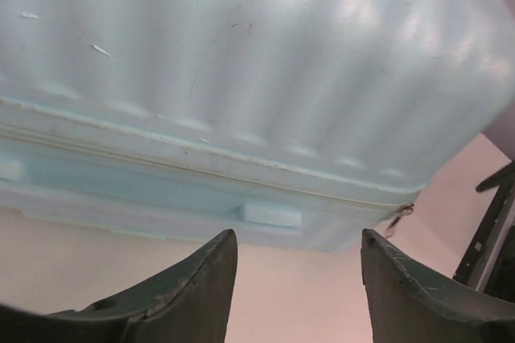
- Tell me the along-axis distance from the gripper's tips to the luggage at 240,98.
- The luggage at 240,98: 2.4 in.
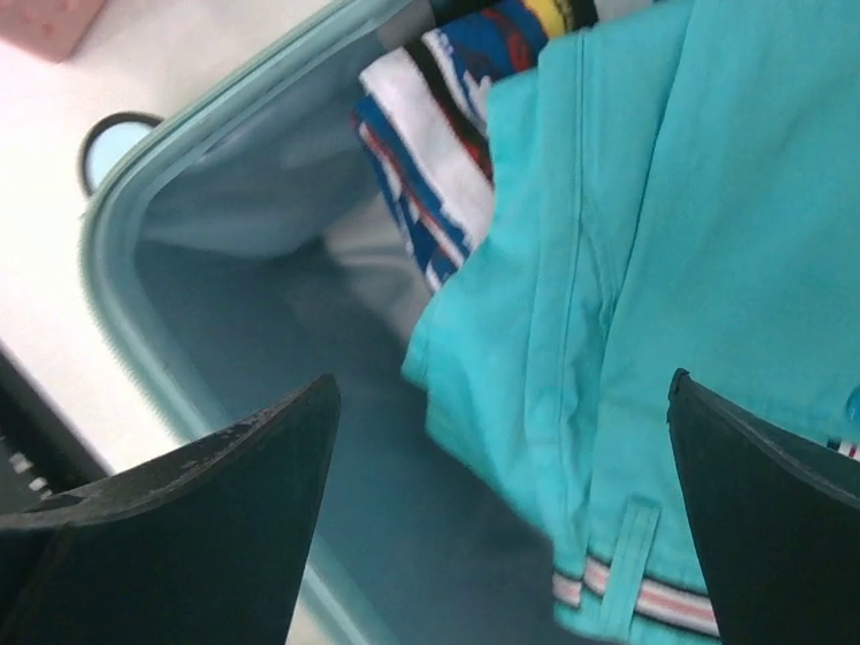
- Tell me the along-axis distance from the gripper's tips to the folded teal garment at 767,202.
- The folded teal garment at 767,202: 3.0 in.
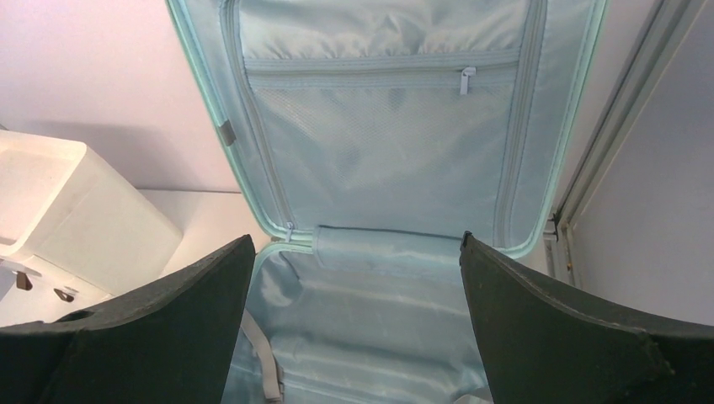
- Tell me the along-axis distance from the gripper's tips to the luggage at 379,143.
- The luggage at 379,143: 10.4 in.
